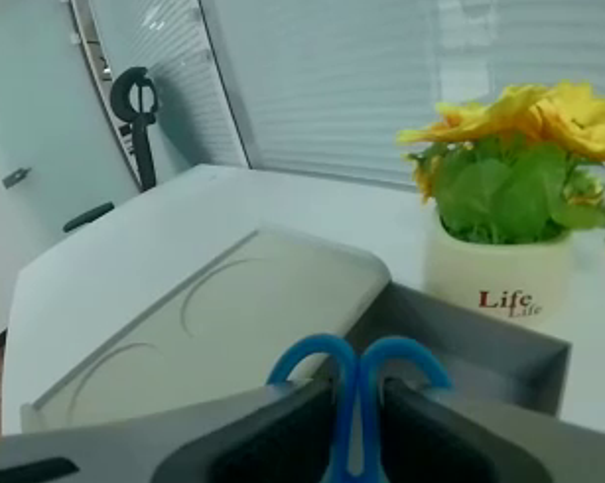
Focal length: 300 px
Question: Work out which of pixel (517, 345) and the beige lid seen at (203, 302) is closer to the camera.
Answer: Pixel (517, 345) sits closer.

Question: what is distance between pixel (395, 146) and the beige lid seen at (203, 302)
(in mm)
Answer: That's roughly 351 mm.

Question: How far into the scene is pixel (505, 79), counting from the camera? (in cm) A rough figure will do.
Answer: The depth is 26 cm.

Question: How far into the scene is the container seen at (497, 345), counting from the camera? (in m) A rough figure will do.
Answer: About 0.15 m.

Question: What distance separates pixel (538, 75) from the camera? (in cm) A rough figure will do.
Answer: It's about 23 cm away.

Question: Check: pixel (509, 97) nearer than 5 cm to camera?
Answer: Nope

